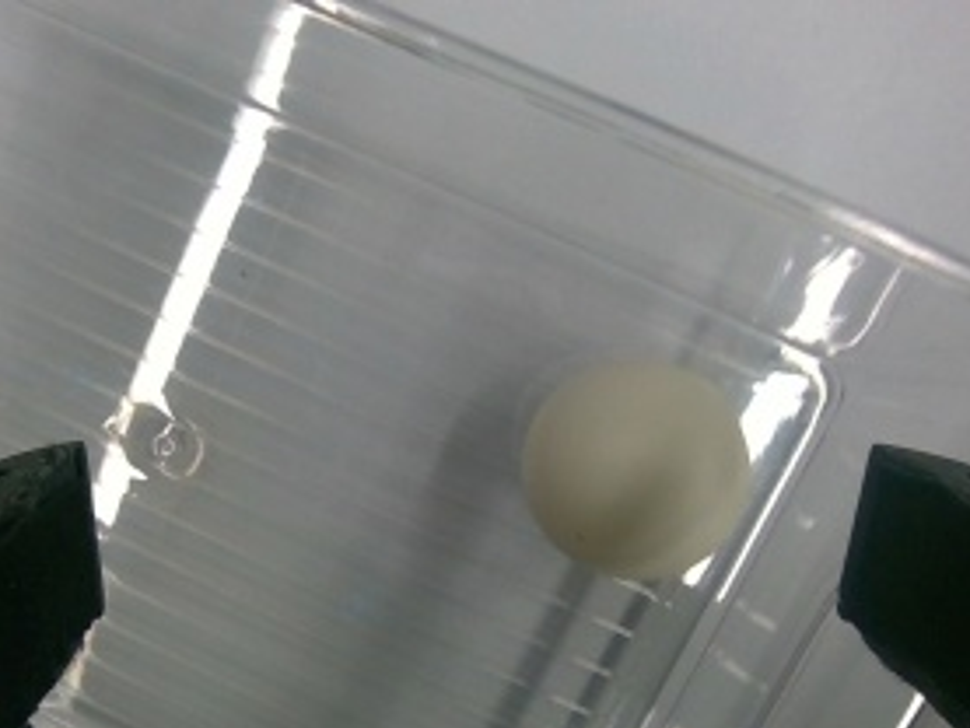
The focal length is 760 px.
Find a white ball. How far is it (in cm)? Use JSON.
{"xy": [632, 467], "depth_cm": 16.0}
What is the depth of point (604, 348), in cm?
16.7
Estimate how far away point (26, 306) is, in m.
0.180
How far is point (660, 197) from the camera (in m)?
0.162
